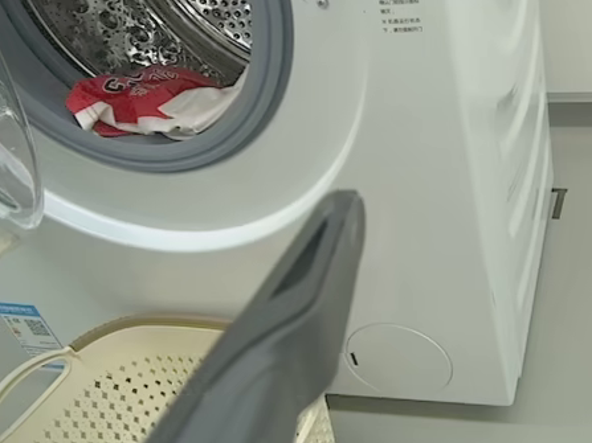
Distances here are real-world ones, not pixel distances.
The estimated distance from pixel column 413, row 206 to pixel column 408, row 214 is 1 centimeter.
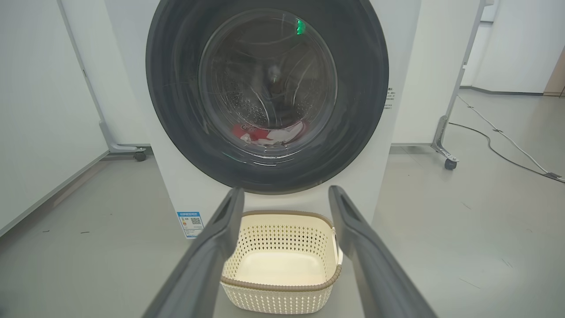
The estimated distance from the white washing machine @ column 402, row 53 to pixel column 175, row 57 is 40 centimeters.
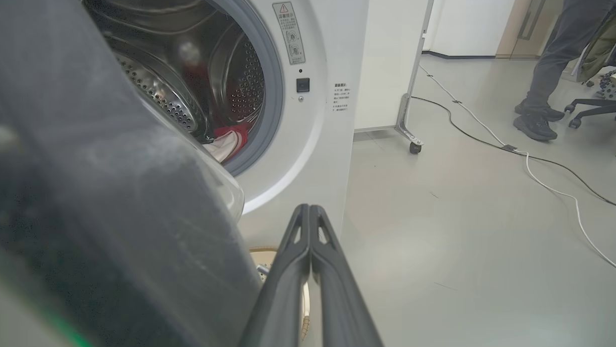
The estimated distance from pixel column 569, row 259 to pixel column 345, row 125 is 101 centimeters.
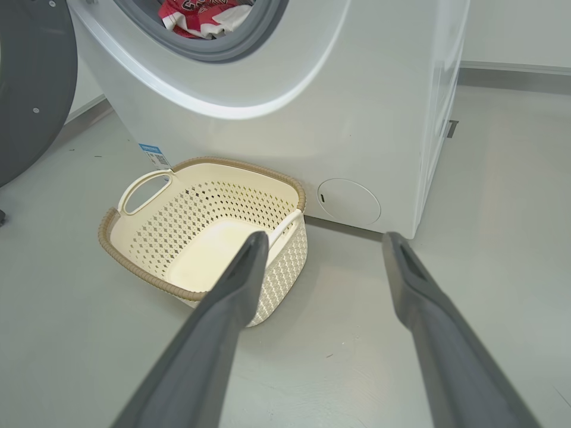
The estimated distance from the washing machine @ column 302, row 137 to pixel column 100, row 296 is 46 centimeters.
